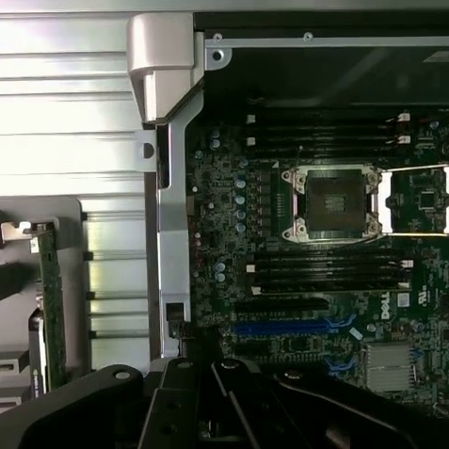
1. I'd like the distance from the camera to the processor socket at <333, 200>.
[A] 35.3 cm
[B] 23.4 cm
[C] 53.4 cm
[A] 35.3 cm
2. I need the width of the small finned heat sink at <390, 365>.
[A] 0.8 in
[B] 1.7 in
[B] 1.7 in
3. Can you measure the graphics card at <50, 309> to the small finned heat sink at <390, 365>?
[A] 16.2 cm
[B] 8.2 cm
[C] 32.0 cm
[C] 32.0 cm
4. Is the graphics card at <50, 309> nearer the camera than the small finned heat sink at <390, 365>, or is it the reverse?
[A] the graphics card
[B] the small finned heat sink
[A] the graphics card
